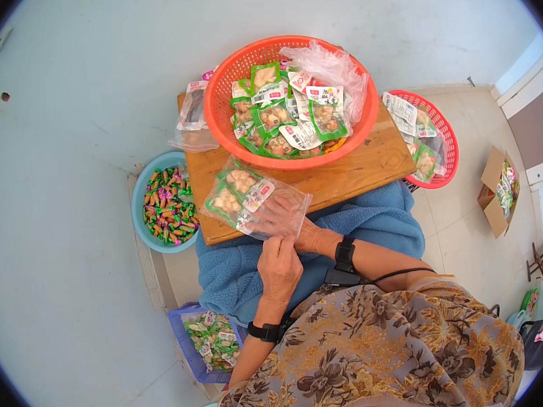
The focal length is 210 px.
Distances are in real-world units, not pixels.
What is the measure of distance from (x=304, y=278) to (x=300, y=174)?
25.2 centimetres

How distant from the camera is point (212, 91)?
42.1 centimetres

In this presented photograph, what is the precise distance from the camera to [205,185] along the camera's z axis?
0.523 meters

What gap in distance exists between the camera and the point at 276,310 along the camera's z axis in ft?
1.175

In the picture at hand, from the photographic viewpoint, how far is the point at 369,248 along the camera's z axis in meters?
0.358

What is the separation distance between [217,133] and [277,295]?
335 millimetres

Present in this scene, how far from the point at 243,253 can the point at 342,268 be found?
0.244 metres

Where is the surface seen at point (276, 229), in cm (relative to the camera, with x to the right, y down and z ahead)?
(1.1, 5.3, 43.4)

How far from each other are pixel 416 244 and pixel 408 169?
205 mm

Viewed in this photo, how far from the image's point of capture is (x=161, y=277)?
99.0 centimetres

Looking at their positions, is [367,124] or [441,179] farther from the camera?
[441,179]

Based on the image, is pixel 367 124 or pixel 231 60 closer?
pixel 367 124

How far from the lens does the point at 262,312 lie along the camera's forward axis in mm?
361

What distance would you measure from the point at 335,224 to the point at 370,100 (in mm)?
307

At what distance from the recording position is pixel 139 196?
94.3 cm

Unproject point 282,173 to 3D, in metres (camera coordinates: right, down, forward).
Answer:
(0.026, -0.073, 0.501)

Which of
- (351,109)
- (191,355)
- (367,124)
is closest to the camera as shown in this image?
(367,124)

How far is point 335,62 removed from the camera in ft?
1.348

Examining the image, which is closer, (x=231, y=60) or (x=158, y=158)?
(x=231, y=60)

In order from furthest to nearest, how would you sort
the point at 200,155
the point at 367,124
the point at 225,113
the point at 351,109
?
1. the point at 200,155
2. the point at 225,113
3. the point at 351,109
4. the point at 367,124

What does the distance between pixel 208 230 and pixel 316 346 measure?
36.2cm

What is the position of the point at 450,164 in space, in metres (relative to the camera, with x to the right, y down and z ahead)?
(0.679, -0.142, 0.561)

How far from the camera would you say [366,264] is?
34.7 centimetres
